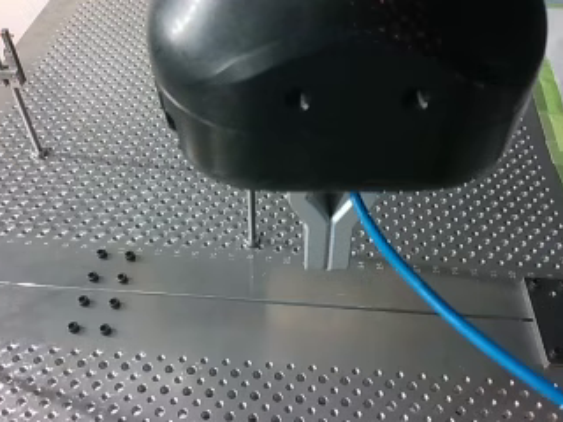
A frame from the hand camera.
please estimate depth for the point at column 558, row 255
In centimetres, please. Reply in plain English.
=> Its depth is about 58.9 centimeters.
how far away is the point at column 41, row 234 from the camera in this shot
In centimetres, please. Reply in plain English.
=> 59.3 centimeters from the camera.
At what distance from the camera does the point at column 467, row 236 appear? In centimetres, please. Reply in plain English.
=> That's 60.6 centimeters.
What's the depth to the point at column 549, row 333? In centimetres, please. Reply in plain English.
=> Around 51.6 centimeters.
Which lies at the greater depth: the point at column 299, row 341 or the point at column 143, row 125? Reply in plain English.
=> The point at column 143, row 125, it's more distant.
